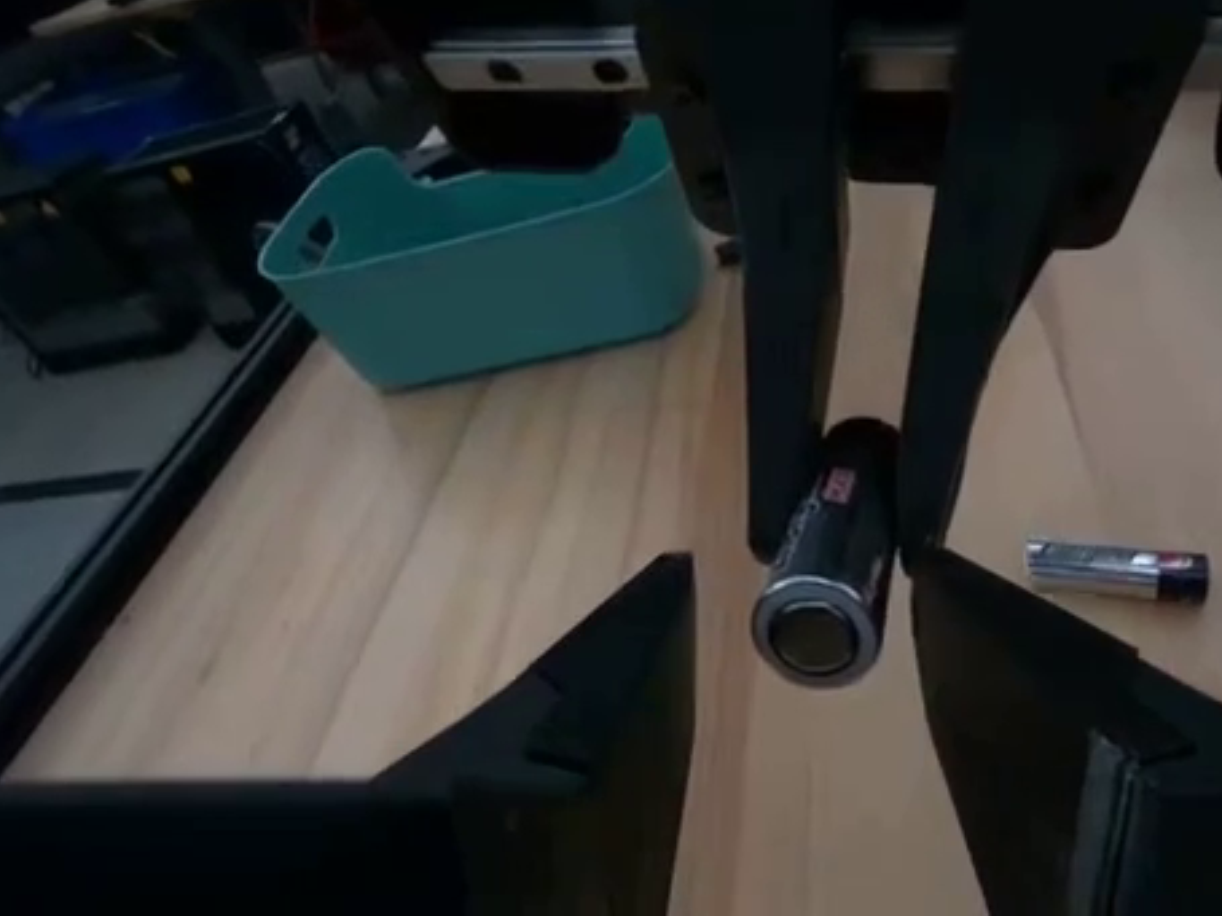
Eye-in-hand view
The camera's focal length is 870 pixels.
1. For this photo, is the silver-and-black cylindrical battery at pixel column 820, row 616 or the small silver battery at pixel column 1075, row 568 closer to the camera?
Closer: the silver-and-black cylindrical battery
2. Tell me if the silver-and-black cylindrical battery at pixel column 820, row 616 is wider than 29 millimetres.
No
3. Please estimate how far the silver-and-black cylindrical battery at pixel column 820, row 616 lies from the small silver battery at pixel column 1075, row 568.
Close to 19.6 centimetres.
